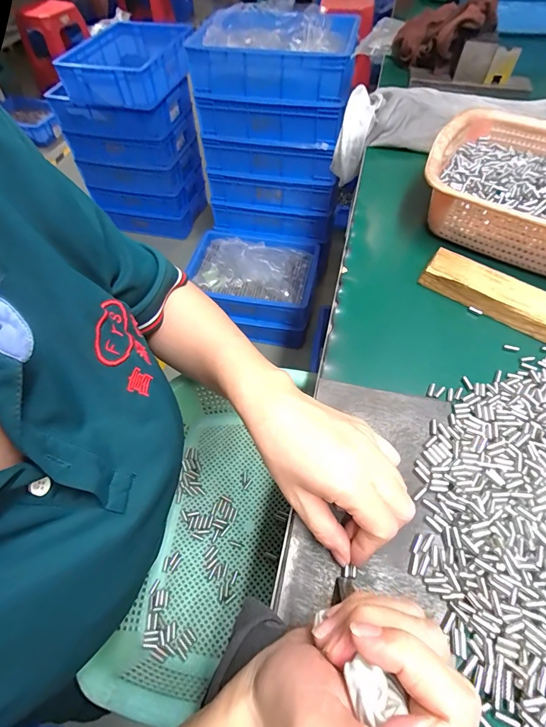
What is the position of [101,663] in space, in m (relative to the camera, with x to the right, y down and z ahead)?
(-0.131, 0.230, 0.288)

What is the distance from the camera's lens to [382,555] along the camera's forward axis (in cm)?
25.3

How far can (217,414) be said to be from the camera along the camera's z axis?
462 mm

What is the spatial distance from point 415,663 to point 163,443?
19.1cm

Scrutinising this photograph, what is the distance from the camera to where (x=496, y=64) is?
2.001 feet

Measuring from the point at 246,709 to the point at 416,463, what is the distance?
0.613 feet

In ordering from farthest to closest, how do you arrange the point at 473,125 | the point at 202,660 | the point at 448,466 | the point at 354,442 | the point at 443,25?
1. the point at 443,25
2. the point at 473,125
3. the point at 202,660
4. the point at 448,466
5. the point at 354,442

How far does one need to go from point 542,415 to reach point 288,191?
39.18 inches

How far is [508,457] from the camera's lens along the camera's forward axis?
0.282m

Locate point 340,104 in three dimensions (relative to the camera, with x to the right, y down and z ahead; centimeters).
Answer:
(15.8, -60.2, 87.6)

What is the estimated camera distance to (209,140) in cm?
100.8

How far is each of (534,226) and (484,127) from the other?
0.194 metres

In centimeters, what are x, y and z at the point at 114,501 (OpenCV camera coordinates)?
(-9.7, 8.5, 23.0)

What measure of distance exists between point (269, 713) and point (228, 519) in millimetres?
262

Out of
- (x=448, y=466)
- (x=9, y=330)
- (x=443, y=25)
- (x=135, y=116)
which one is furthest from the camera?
(x=135, y=116)

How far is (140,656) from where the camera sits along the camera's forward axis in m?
0.327

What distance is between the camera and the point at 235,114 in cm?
95.0

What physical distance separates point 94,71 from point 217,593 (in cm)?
126.7

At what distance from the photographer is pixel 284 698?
0.470 ft

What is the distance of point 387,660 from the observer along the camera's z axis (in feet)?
0.454

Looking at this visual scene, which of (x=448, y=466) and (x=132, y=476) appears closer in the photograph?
(x=132, y=476)

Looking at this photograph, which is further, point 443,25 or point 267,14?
point 267,14
